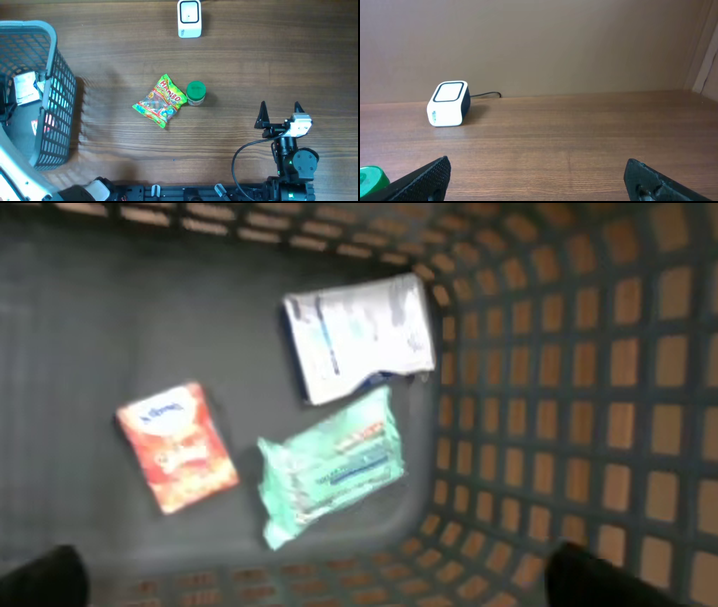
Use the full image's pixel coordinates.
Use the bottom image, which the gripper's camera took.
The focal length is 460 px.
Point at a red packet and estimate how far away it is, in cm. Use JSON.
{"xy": [176, 448], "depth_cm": 28.5}
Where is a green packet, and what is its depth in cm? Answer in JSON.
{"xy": [332, 466], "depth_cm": 32.9}
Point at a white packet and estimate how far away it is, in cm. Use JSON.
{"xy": [360, 338], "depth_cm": 34.0}
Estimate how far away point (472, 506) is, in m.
0.343
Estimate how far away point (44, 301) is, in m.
0.280
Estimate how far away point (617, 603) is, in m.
0.073
